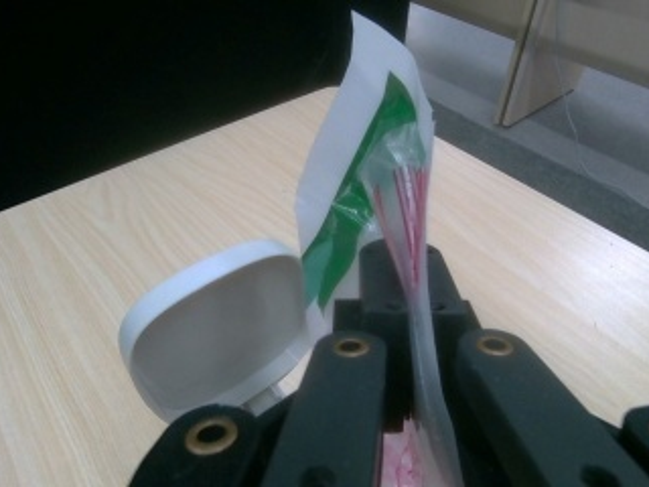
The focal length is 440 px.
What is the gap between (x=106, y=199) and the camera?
1.516 ft

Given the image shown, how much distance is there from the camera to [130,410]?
12.00 inches

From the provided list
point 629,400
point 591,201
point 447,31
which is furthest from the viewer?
point 447,31

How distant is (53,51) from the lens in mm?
632

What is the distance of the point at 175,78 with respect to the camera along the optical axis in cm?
79.4

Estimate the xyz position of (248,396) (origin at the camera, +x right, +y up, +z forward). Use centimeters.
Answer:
(-3.3, -6.8, 19.7)

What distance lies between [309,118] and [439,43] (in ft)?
7.248

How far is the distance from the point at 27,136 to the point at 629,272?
2.597 feet

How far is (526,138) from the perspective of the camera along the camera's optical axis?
1.760 m

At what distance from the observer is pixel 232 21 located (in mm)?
822

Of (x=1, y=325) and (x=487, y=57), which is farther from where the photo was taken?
(x=487, y=57)

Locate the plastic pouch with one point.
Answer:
[372, 191]

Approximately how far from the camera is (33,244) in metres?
0.420

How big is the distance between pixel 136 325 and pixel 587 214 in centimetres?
161.7

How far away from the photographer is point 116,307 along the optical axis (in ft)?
1.203

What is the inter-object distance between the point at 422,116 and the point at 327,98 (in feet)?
1.751

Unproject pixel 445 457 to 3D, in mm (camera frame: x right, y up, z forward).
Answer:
(20, -35, 70)

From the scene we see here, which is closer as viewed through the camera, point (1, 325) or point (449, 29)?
point (1, 325)
